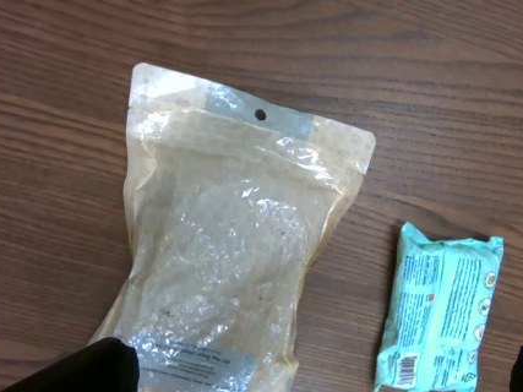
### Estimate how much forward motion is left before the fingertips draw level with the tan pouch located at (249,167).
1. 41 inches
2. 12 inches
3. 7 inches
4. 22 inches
3

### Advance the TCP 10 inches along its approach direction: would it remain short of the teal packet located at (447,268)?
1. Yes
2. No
2

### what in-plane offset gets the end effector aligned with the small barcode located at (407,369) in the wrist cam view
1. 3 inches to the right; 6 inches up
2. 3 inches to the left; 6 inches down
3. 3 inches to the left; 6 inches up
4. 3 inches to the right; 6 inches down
4

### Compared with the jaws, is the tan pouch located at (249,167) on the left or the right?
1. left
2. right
1

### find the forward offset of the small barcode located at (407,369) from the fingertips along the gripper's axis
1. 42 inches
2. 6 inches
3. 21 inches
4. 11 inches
2

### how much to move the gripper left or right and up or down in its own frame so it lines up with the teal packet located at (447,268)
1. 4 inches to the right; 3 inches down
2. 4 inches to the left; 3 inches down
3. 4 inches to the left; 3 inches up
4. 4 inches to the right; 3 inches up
1

